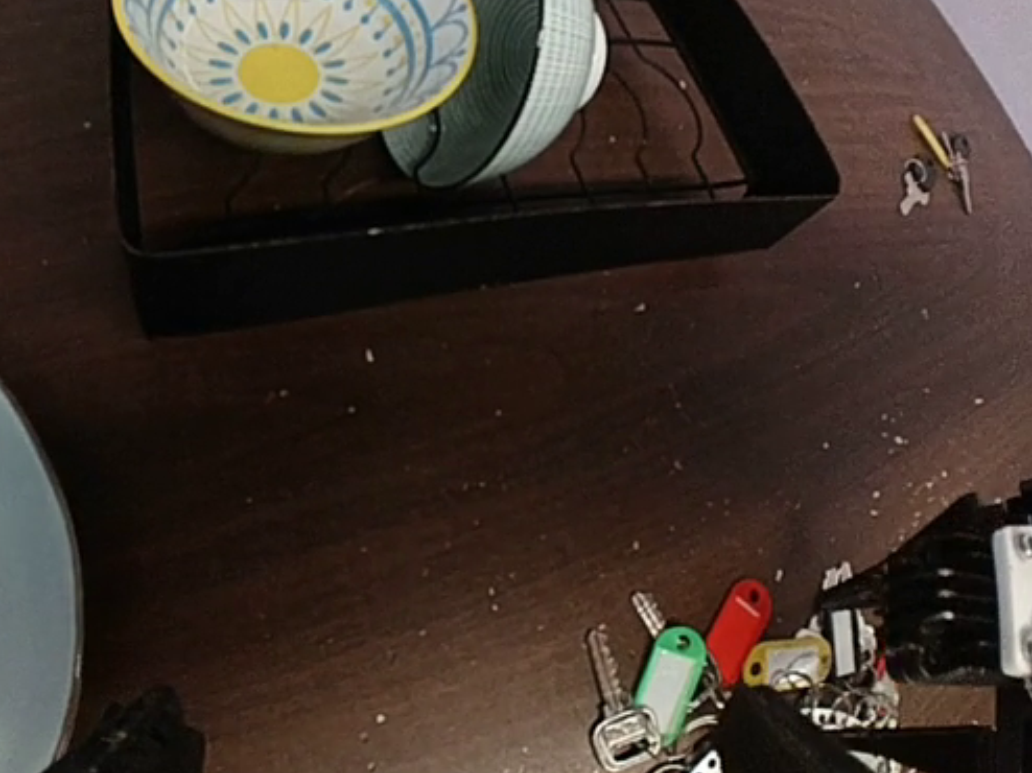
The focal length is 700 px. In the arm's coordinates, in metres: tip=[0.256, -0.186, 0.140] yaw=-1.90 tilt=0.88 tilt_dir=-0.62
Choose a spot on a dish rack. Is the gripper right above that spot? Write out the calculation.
Dish rack: at (696, 155)
Where the gripper would land: (335, 683)
Gap right in the image: about 0.151 m
Gap up in the image: about 0.225 m
Image right, in the arm's axes = (cos(yaw), sin(yaw)) = (cos(-1.90), sin(-1.90)) = (-0.323, -0.946)
Image up, in the arm's axes = (-sin(yaw), cos(yaw)) = (0.946, -0.323)
Move = gap right * image right + gap up * image up = 0.151 * (-0.323, -0.946) + 0.225 * (0.946, -0.323) = (0.164, -0.216) m
Goal = tip + move = (0.256, -0.186) + (0.164, -0.216) = (0.420, -0.402) m
Length of the move = sqrt(0.164^2 + (-0.216)^2) = 0.271 m
Lined up (within 0.02 m)? 0.271 >= 0.02, so no
